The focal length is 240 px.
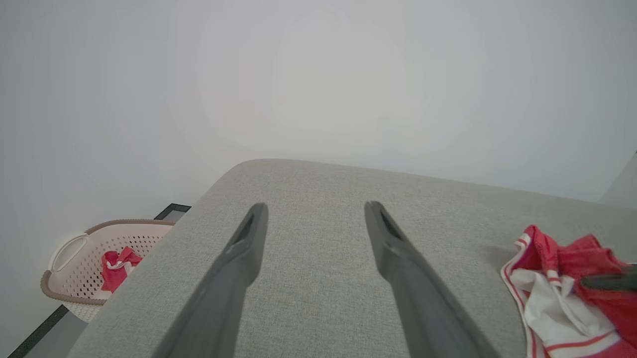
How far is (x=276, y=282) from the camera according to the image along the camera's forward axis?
0.276 m

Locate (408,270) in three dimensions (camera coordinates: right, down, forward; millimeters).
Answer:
(26, 28, 69)

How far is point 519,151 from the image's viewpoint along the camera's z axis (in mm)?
651

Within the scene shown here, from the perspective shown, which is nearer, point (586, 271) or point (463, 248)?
point (586, 271)

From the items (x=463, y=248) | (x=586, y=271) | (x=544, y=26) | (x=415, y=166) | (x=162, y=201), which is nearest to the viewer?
(x=586, y=271)

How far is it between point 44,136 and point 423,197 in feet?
2.765

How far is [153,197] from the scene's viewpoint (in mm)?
910

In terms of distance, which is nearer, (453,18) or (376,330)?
(376,330)

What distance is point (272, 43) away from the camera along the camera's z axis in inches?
23.72

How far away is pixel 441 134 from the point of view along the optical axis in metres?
0.658

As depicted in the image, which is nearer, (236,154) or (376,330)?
(376,330)

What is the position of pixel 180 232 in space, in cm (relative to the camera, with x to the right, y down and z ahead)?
(-19.7, 8.9, 34.8)

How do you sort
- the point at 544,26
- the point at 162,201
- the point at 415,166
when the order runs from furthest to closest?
the point at 162,201 > the point at 415,166 > the point at 544,26

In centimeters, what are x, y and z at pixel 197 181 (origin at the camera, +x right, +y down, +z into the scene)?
(-43.4, 3.7, 88.5)

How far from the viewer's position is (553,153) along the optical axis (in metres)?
0.641

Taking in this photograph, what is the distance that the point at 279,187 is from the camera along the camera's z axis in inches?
17.91

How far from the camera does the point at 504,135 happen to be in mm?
637

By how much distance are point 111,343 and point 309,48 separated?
2.038 feet

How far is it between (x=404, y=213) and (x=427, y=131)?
0.357 meters

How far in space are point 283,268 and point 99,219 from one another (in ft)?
2.386

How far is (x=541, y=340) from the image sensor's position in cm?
22.7

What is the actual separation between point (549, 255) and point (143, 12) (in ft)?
3.027

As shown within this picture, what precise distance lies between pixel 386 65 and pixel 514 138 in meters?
0.399
